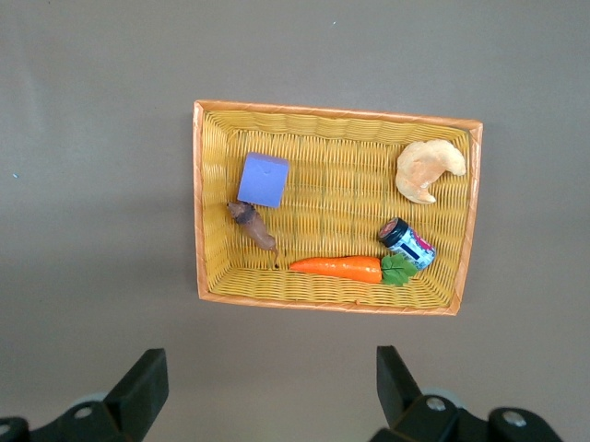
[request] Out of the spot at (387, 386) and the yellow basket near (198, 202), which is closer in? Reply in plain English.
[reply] Measured from the camera, the closer of the spot at (387, 386) and the yellow basket near (198, 202) is the spot at (387, 386).
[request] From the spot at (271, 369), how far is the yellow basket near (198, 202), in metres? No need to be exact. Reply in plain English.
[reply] Taking depth into account, the spot at (271, 369) and the yellow basket near (198, 202) are 0.32 m apart.
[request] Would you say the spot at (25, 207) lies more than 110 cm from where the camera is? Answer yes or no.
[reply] No.
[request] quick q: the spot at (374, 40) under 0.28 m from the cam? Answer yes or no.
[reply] No.
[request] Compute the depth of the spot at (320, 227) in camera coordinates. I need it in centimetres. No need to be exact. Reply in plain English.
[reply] The estimated depth of the spot at (320, 227) from the camera is 56 cm.
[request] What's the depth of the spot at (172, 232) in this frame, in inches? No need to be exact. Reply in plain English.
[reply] Looking through the camera, the spot at (172, 232) is about 22 in away.
